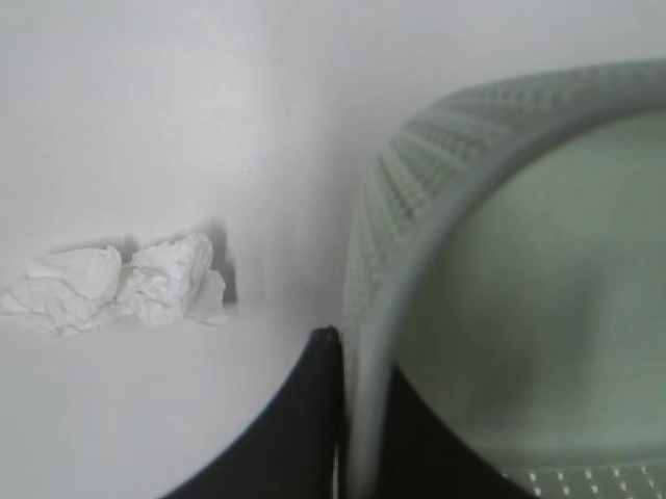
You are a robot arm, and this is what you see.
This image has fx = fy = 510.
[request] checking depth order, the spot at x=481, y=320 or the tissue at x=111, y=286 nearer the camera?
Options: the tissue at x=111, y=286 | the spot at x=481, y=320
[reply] the spot at x=481, y=320
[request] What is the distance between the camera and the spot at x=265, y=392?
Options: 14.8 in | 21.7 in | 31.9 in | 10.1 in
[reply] 10.1 in
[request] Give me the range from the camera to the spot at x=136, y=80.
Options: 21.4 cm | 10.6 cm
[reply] 21.4 cm
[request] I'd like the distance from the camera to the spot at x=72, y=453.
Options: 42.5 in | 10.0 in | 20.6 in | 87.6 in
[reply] 10.0 in
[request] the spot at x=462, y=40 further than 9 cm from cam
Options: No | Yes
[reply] Yes
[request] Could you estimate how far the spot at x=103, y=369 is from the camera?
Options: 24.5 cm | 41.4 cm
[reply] 24.5 cm
